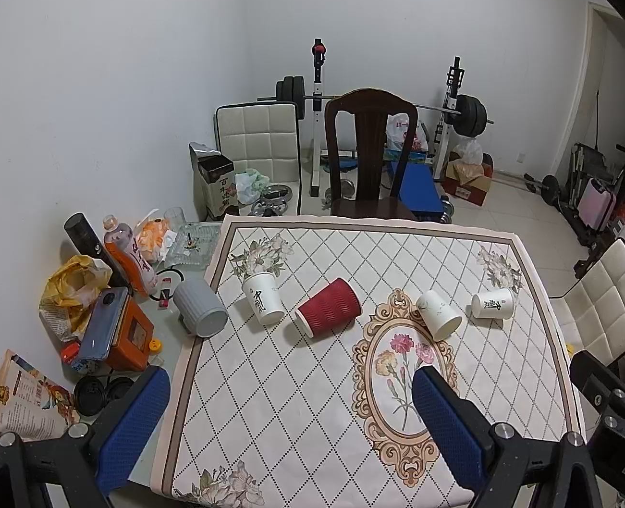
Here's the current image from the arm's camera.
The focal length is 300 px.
What distance separates the spot at (x=140, y=365) from the camera in meters? Format: JSON
Answer:
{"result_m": 0.482}
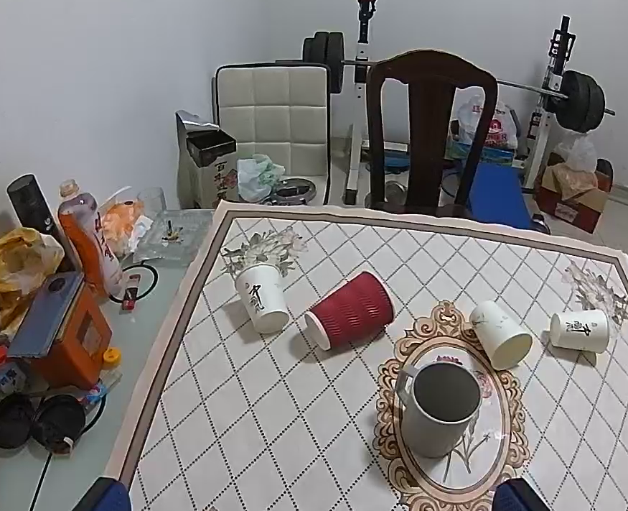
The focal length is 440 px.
What distance separates the spot at (x=100, y=169) from the camera in meters? Format: JSON
Answer:
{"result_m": 0.881}
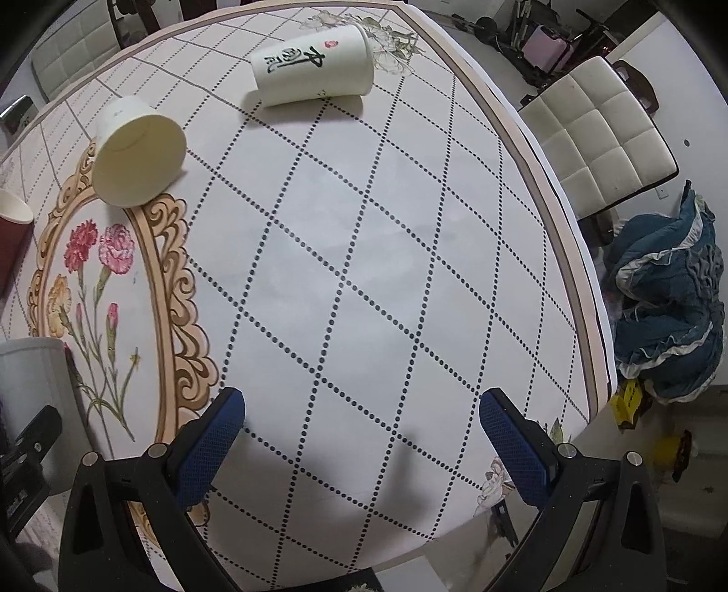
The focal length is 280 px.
What distance separates the spot at (x=545, y=146) from the camera in meters? Format: JSON
Answer:
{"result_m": 0.611}
